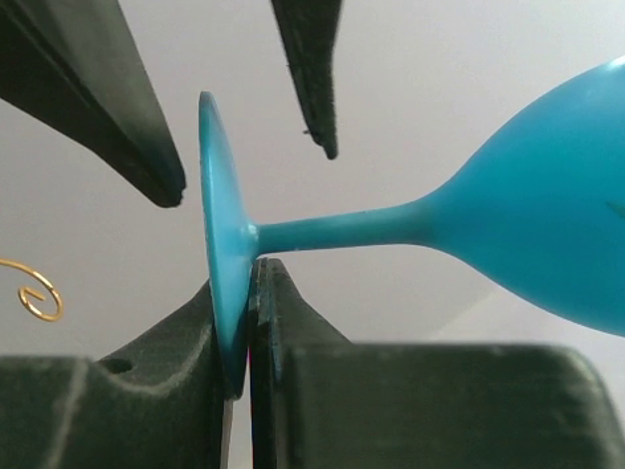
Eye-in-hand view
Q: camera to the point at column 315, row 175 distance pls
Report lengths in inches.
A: about 26.8 in
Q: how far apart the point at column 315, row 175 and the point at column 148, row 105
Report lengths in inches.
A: about 21.9 in
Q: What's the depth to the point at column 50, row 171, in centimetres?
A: about 58.8 cm
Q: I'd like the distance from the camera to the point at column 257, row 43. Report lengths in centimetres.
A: about 59.7 cm
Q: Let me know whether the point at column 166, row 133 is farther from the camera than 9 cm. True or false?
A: true
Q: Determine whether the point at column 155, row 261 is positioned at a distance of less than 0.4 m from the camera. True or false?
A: false
